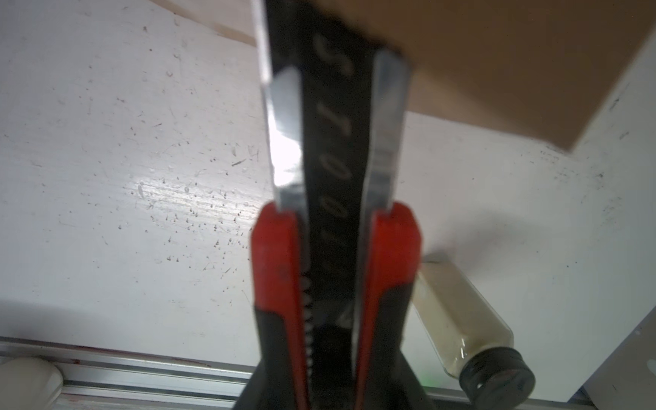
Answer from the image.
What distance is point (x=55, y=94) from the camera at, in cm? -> Around 17.0 centimeters.
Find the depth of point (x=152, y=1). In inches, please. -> 6.2 inches or so.
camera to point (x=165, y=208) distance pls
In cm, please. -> 20.4 centimeters from the camera.
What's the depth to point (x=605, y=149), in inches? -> It's 8.5 inches away.
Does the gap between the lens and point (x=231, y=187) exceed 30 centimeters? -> No
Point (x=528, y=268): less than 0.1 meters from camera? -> No
